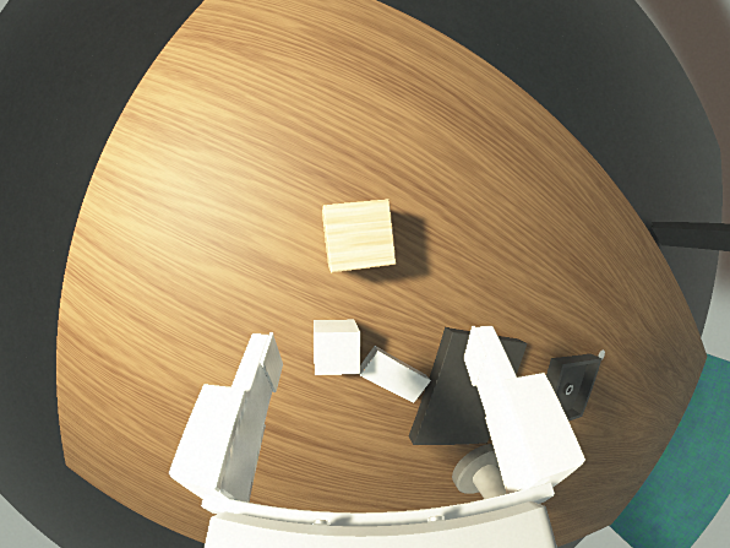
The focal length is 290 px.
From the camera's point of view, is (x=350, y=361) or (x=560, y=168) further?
(x=560, y=168)

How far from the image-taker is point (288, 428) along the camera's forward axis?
0.966 ft

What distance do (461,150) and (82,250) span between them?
0.46 meters

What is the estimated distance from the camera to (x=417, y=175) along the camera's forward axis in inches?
11.22

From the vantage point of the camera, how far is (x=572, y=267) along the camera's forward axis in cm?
33.6

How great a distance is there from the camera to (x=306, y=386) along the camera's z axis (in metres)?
0.29

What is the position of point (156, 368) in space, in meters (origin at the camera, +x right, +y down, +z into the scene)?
(-0.237, 0.107, 0.261)

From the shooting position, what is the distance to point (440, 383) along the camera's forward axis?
0.968 feet

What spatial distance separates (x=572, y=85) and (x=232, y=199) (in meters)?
1.91

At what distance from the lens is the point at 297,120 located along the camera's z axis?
0.26 meters

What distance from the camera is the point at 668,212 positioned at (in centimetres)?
143.4

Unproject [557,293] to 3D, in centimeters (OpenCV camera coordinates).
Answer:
(26.1, 2.7, 33.5)

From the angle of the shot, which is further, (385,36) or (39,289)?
(39,289)

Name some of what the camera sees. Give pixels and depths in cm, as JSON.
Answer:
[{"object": "box", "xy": [455, 395], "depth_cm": 30.1}, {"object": "tray", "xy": [576, 379], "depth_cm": 36.2}, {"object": "block", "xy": [358, 234], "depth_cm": 22.9}]

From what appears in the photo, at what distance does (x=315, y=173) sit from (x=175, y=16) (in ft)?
4.88

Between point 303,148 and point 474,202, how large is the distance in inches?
7.46

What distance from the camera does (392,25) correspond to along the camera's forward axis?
0.26 metres

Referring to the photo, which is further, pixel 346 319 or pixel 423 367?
pixel 423 367
